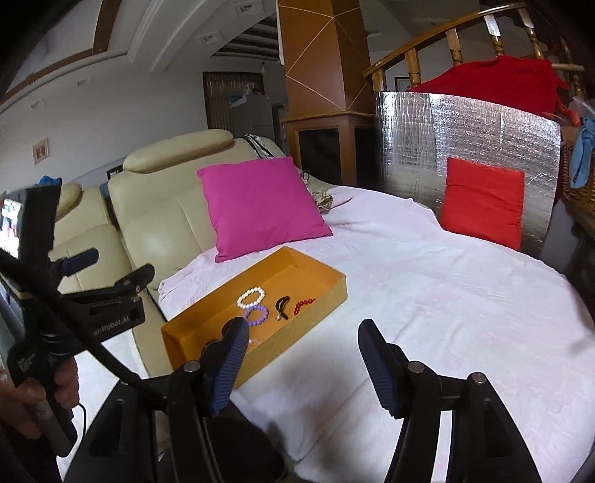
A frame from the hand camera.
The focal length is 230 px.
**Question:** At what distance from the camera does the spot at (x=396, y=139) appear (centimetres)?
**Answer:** Roughly 100.6 cm.

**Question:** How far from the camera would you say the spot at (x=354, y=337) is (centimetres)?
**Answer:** Roughly 39.7 cm.

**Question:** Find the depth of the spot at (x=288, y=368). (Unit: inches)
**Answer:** Roughly 14.5 in.

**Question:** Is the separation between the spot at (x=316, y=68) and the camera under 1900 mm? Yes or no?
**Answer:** Yes.

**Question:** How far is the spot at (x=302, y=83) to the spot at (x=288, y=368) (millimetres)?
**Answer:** Roughly 1299 mm.

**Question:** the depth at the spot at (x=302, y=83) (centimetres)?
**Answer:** Roughly 96.4 cm.

